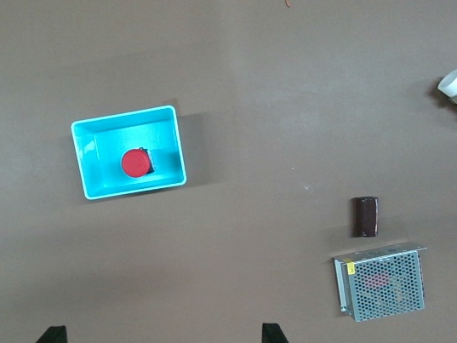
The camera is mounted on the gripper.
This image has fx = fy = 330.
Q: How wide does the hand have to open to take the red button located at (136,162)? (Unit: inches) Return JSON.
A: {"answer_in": 1.5}
